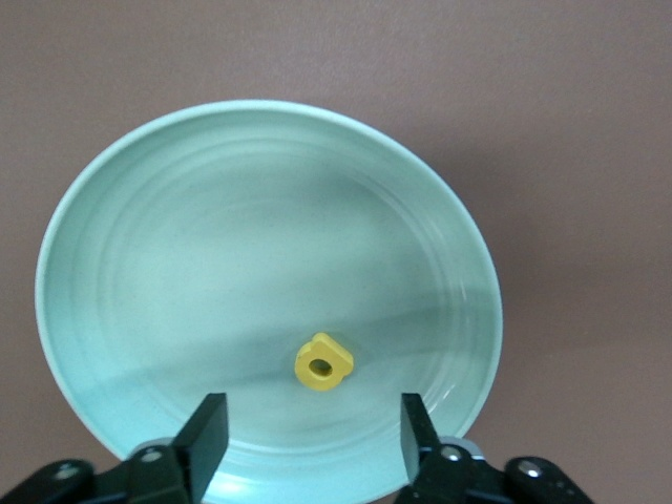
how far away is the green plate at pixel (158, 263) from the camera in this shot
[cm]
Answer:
roughly 18.6 cm
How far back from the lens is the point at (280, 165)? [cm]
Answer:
roughly 17.0 cm
